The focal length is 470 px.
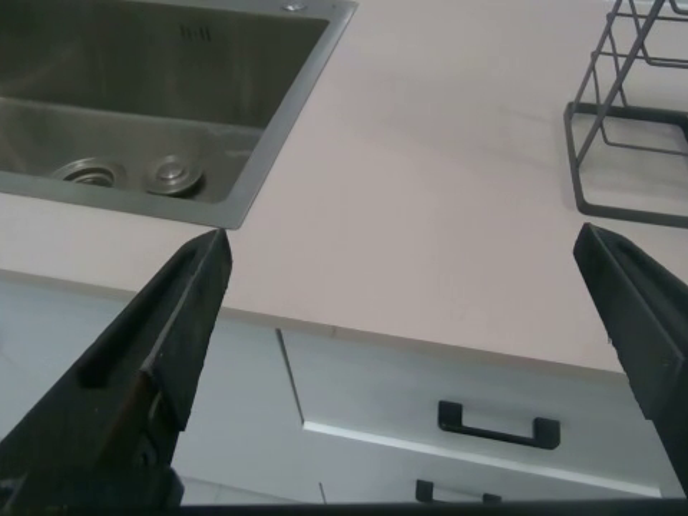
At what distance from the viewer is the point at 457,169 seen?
40.7 cm

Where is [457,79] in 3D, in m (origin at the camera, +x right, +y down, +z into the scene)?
(0.122, -0.191, 0.496)

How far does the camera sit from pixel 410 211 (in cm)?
37.6

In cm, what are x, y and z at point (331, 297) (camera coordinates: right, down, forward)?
(-0.8, 2.7, 32.6)

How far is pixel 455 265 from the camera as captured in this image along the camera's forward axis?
34.2cm

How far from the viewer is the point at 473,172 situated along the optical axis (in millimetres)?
404

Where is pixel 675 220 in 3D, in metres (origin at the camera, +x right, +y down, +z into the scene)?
(0.266, -0.031, 0.358)

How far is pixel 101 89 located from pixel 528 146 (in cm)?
66.5

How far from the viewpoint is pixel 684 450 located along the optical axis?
8.2cm

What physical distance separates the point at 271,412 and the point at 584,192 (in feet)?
1.242

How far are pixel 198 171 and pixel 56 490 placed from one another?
2.196ft

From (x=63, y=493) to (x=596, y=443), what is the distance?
468 mm

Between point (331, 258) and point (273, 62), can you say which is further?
point (273, 62)

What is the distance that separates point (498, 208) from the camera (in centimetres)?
37.8

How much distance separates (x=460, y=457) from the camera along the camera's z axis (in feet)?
1.628

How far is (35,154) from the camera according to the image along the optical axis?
733 mm

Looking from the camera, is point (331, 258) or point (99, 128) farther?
point (99, 128)

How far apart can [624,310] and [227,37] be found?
0.662 meters

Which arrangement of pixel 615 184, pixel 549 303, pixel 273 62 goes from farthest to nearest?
1. pixel 273 62
2. pixel 615 184
3. pixel 549 303

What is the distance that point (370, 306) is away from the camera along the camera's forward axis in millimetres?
321

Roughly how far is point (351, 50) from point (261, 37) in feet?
0.533

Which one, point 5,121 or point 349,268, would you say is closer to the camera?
point 349,268

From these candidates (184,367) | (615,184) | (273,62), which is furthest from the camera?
(273,62)
